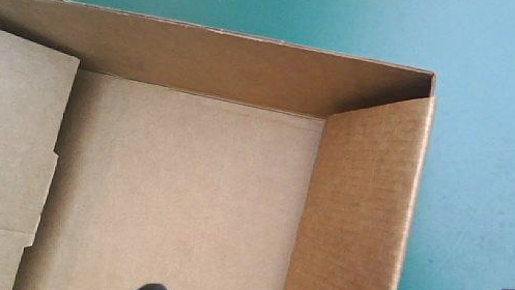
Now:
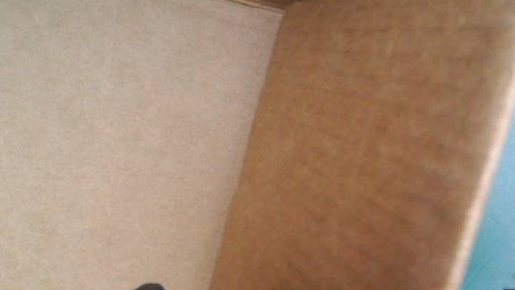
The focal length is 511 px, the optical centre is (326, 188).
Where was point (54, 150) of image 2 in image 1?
[194, 202]
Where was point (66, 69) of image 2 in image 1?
[204, 156]
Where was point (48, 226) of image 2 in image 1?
[188, 247]
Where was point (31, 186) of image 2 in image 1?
[179, 224]
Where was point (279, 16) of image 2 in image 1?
[323, 122]
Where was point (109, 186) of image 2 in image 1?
[226, 222]
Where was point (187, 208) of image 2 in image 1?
[272, 232]
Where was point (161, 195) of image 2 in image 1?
[257, 225]
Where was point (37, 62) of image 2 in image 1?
[188, 153]
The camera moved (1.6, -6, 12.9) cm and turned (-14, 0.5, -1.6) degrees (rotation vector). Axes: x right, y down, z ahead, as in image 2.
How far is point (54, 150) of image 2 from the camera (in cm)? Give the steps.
Match in image 1: (194, 202)
Lens distortion: small
With the camera's turn undone = (194, 202) rotated by (14, -0.5, 1.6) degrees = (187, 71)
Disparity in x = 187 − 54 = 133 px
Pixels from centre = 187 − 326 = -139 px
Depth = (focal length × move right − pixels from centre × move ahead) ÷ disparity = (511 × 1.6 − (-139) × 12.9) ÷ 133 = (817.6 − (-1793.1)) ÷ 133 = 2610.7 ÷ 133 = 19.6 cm
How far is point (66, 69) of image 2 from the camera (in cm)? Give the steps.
Match in image 1: (204, 156)
Lens distortion: small
With the camera's turn undone = (204, 156) rotated by (14, -0.5, 1.6) degrees = (196, 22)
Disparity in x = 196 − 66 = 130 px
Pixels from centre = 196 − 326 = -130 px
Depth = (focal length × move right − pixels from centre × move ahead) ÷ disparity = (511 × 1.6 − (-130) × 12.9) ÷ 130 = (817.6 − (-1677)) ÷ 130 = 2494.6 ÷ 130 = 19.2 cm
